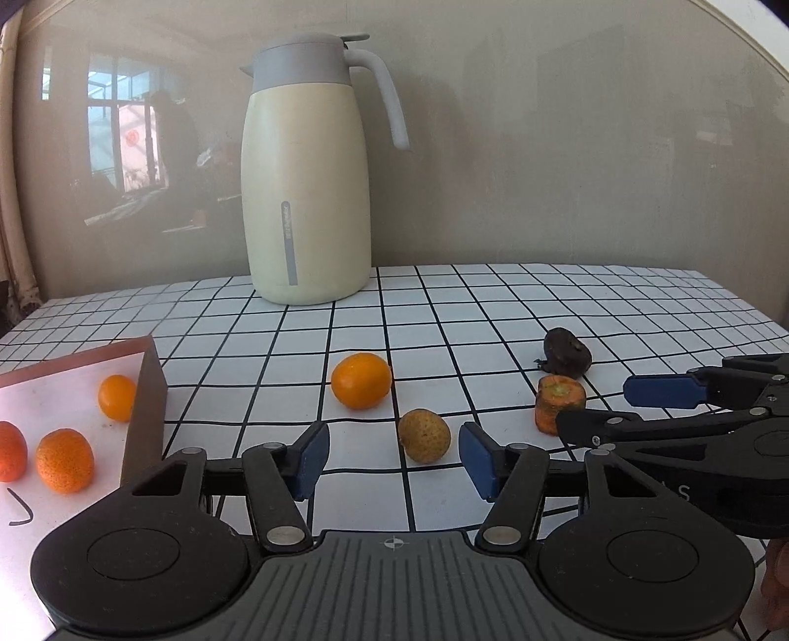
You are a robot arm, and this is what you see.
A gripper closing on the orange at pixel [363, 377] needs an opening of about 4 centimeters.
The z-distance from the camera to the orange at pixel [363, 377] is 21 centimeters.
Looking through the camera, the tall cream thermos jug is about 31 centimeters away.
